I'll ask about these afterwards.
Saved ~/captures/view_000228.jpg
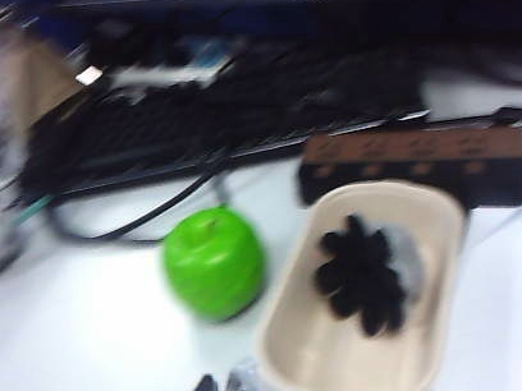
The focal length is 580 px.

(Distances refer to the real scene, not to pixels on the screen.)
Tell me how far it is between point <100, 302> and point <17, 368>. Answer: roughly 7.7 cm
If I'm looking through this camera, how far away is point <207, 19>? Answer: About 75.7 cm from the camera.
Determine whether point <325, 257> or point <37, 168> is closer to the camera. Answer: point <325, 257>
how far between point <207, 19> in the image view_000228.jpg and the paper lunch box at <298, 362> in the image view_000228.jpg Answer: Roughly 50.2 cm.
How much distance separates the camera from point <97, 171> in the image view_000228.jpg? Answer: About 60.3 cm from the camera.
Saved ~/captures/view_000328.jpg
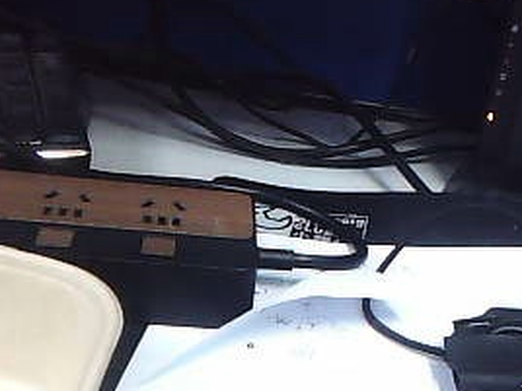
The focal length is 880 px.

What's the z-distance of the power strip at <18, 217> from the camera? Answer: I'd say 38.4 cm.
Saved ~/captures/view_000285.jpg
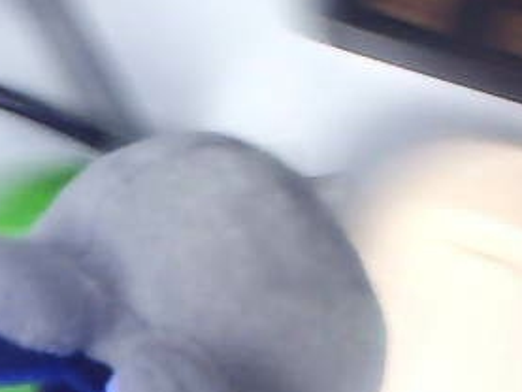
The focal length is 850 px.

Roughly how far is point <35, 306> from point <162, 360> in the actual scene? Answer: Somewhere around 1.6 cm.
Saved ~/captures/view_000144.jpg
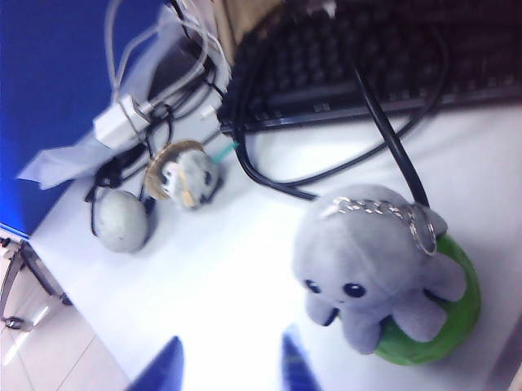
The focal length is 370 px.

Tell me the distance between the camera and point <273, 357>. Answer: The depth is 27.3 cm.
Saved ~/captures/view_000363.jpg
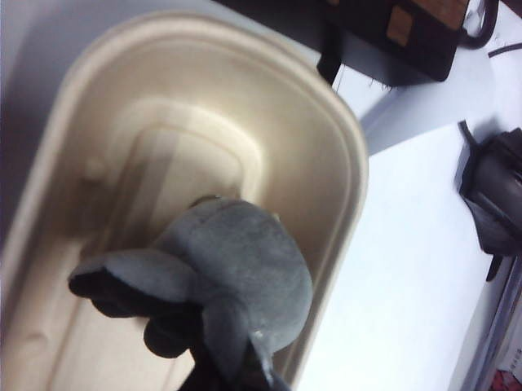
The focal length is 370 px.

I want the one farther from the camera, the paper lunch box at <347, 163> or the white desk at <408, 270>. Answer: Looks like the white desk.
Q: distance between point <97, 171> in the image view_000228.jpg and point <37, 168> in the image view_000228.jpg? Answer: They're about 6.9 cm apart.
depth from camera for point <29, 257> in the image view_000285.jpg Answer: Somewhere near 10.5 cm.
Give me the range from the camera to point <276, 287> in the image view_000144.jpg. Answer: Looks like 30.1 cm.
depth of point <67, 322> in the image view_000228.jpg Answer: Maybe 48.8 cm.
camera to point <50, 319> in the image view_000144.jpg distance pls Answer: 165.9 cm.
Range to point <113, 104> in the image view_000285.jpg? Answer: Roughly 27.9 cm.
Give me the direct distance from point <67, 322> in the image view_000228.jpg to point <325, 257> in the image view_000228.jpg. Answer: The distance is about 21.8 cm.
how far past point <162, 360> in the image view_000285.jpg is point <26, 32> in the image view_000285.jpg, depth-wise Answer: 17.7 cm farther.
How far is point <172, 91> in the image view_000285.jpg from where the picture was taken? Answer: Close to 28.1 cm.
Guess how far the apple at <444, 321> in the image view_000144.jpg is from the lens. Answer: Somewhere near 16.3 cm.
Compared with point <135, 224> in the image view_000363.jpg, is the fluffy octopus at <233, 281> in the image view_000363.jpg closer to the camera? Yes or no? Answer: Yes.
